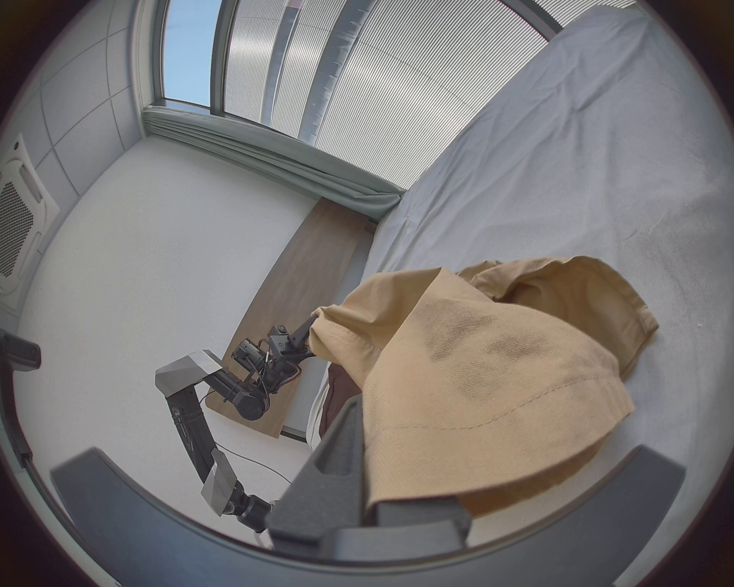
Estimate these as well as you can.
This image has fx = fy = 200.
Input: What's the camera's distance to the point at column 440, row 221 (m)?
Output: 0.547 metres
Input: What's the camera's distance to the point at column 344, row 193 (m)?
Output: 1.224 metres
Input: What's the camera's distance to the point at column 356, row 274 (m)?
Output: 1.259 metres
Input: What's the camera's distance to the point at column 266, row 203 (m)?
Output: 1.227 metres
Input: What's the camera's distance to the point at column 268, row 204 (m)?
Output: 1.232 metres
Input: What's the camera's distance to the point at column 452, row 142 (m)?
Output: 0.778 metres
